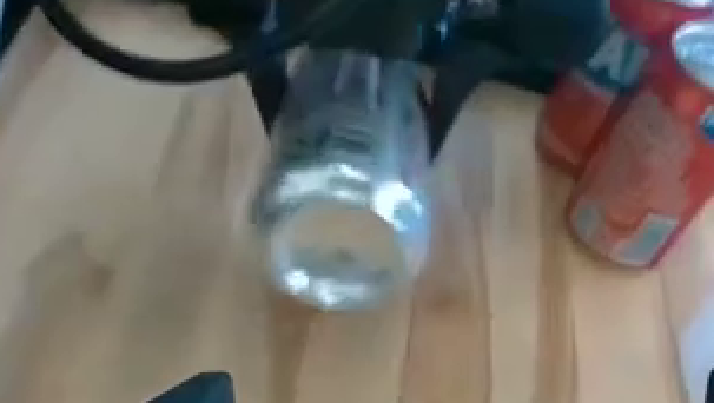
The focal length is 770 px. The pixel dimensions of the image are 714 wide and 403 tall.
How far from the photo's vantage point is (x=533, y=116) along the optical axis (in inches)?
18.97

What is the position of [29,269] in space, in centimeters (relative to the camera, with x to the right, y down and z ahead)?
(-14.4, 3.1, 34.8)

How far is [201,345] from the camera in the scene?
1.102 ft

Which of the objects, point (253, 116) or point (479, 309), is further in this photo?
point (253, 116)

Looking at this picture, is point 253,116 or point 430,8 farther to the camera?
point 253,116

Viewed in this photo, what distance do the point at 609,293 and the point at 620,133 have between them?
0.282 feet

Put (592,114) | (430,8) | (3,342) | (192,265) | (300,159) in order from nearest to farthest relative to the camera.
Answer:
(430,8) < (300,159) < (3,342) < (192,265) < (592,114)

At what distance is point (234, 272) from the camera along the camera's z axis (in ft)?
1.198

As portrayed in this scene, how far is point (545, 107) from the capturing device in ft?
1.491

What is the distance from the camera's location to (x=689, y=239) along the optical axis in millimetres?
434

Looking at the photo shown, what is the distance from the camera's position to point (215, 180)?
0.402 m

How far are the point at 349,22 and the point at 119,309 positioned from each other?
0.172 meters

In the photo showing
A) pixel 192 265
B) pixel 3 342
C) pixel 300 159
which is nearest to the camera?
pixel 300 159

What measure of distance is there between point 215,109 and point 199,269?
0.109 meters

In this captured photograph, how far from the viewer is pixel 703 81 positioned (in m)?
0.328

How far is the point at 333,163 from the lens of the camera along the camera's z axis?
0.864 ft

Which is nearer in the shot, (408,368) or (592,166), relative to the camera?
(408,368)

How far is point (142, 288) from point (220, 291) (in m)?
0.034

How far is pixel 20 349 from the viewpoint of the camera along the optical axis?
0.321 m

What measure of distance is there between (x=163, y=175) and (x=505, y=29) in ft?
0.633

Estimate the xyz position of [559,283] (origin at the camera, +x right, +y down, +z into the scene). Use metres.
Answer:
(0.106, 0.043, 0.394)

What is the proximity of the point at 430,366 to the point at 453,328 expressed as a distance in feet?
0.083

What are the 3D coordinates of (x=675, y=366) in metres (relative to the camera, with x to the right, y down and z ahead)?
(0.161, 0.083, 0.370)
